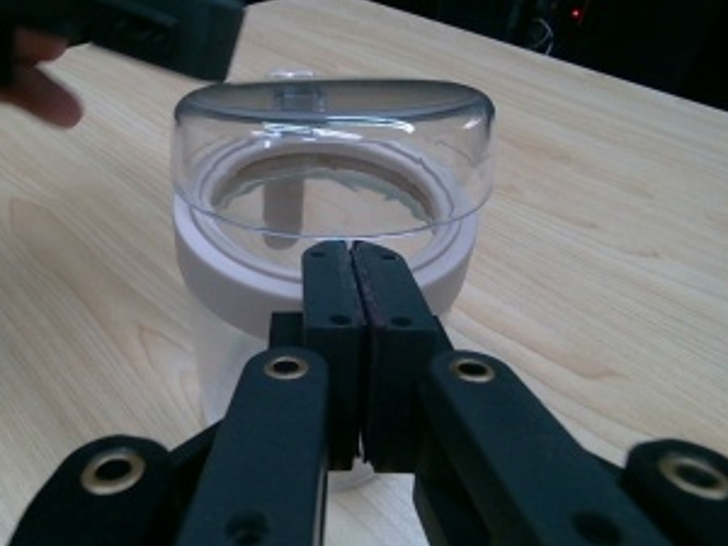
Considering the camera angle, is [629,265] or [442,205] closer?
[442,205]

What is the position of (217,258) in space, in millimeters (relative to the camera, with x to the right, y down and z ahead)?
(-28, -3, 98)

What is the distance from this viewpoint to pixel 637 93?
457 mm

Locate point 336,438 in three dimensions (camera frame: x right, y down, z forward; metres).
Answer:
(-0.004, 0.025, 0.080)

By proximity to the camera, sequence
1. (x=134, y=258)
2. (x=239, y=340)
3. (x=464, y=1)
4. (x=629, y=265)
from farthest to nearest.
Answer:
(x=464, y=1) → (x=629, y=265) → (x=134, y=258) → (x=239, y=340)

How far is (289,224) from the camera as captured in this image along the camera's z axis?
121mm

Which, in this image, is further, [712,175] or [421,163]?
[712,175]

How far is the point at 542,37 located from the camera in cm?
164.0

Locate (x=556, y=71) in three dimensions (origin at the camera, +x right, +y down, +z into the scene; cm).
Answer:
(16.8, -17.7, 48.1)

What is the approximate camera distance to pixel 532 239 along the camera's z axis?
29.1 cm

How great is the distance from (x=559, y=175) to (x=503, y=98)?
0.113 metres

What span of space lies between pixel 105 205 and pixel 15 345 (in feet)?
0.327

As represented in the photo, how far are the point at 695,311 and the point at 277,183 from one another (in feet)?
0.749

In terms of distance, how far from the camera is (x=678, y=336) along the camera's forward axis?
0.815 ft

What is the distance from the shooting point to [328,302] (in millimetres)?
84

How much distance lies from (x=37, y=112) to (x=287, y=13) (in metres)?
0.445

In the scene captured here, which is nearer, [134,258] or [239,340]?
[239,340]

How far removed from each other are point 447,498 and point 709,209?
0.330m

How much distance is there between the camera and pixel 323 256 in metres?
0.099

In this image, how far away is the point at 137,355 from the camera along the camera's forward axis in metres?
0.202

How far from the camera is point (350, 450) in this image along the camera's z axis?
3.21 inches

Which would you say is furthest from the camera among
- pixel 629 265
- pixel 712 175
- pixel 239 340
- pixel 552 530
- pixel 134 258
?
pixel 712 175

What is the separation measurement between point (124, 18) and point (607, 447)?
8.29 inches
